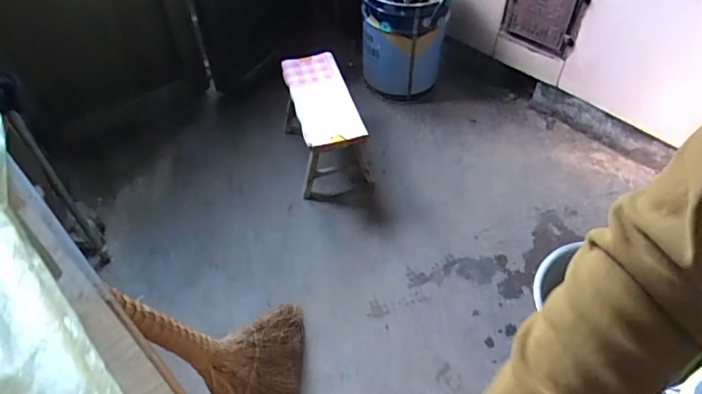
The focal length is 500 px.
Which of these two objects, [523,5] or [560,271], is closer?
[560,271]

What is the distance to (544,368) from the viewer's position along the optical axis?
285 mm

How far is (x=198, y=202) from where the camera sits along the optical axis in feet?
4.75

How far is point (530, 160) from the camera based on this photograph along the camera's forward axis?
5.184ft

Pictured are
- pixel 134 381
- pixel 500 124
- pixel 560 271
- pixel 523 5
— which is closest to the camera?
pixel 134 381

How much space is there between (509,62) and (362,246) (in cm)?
85.2

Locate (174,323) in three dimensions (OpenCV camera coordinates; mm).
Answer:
(-270, 195, 768)

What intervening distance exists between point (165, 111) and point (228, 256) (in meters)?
0.68

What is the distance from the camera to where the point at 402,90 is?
5.810ft

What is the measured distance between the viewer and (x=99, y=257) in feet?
4.34

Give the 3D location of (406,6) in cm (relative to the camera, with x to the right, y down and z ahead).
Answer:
(17.4, -59.1, 155.1)

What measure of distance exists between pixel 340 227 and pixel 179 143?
58.4 centimetres

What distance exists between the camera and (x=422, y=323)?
1211 millimetres

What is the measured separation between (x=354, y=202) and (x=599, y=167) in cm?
76.1

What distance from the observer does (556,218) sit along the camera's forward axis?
1.40 meters

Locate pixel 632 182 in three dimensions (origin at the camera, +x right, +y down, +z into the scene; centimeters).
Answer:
(83.4, -4.4, 147.8)

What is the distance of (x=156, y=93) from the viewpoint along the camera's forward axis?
1682 millimetres

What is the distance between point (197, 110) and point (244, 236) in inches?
25.95

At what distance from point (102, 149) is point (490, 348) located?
48.94 inches

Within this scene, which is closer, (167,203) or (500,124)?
(167,203)

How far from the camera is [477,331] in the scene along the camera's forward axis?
3.901ft

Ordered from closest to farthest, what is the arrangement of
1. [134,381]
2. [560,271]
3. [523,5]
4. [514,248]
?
[134,381]
[560,271]
[514,248]
[523,5]

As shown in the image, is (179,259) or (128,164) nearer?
(179,259)
